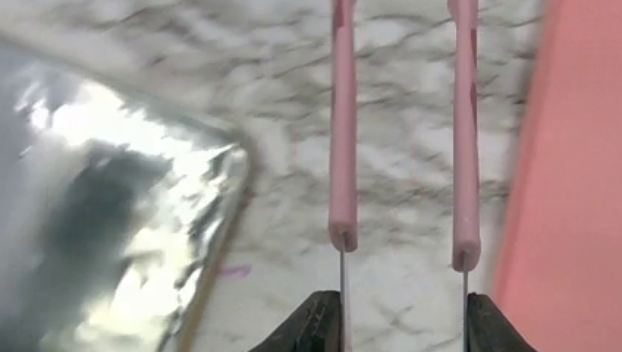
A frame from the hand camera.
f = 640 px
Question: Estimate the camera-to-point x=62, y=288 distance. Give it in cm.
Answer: 36.2 cm, roughly.

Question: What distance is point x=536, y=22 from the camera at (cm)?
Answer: The depth is 31.9 cm.

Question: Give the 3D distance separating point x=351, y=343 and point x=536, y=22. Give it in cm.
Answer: They're about 19.4 cm apart.

